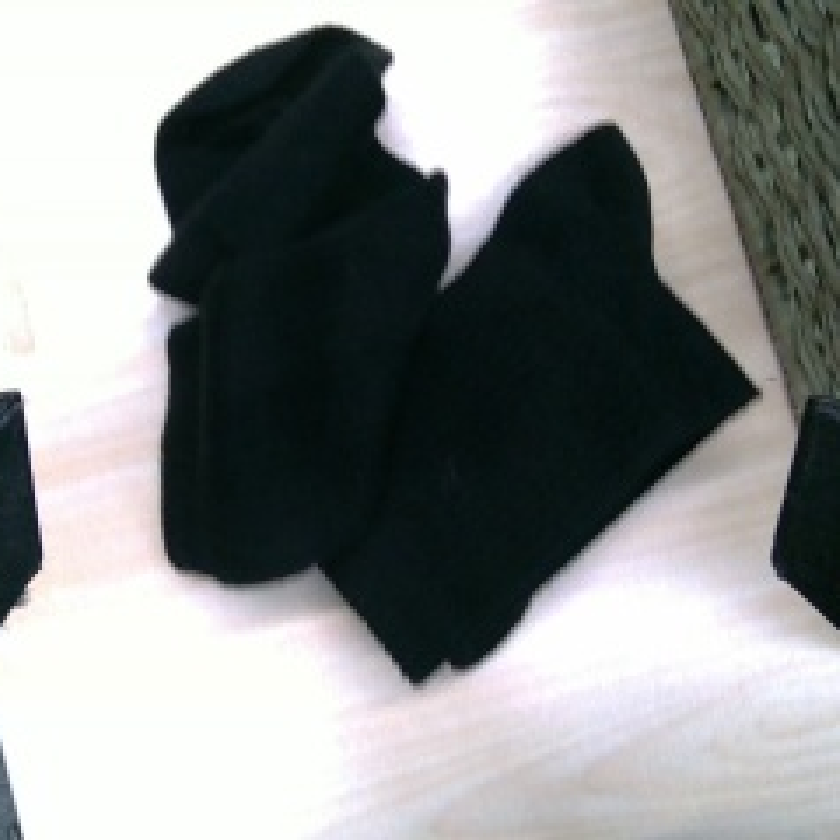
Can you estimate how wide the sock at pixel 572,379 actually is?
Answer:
7 cm
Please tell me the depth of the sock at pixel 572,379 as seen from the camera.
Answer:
20 cm
